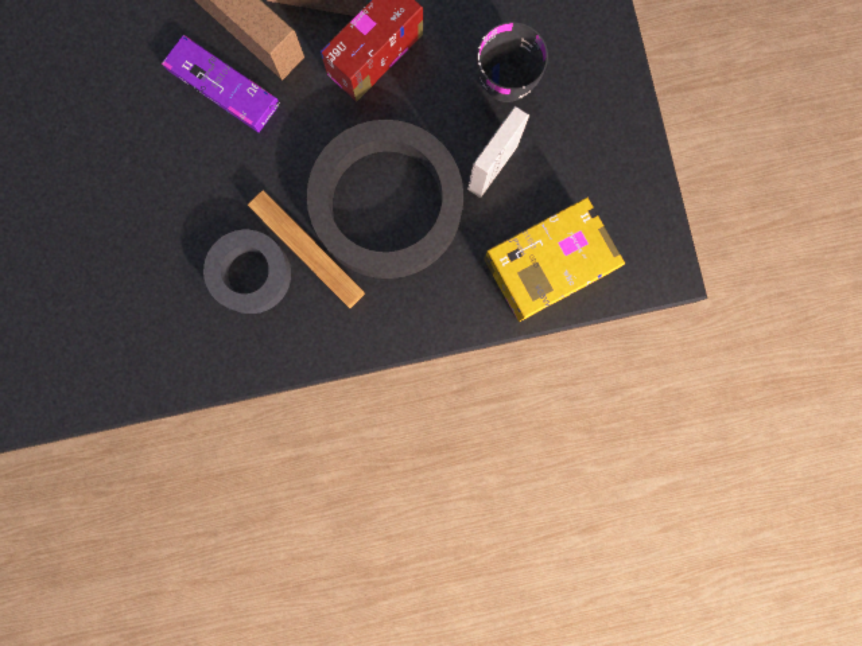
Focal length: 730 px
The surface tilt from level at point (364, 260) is 1°.
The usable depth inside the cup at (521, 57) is 4.0 cm.
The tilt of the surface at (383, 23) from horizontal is 0°.
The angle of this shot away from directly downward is 5°.
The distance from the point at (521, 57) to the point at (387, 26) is 9.6 cm.
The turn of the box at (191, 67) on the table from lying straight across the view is 35°.
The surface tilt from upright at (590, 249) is 90°.
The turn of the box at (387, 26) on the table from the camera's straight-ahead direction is 39°.
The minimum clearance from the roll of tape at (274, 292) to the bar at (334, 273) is 0.4 cm.
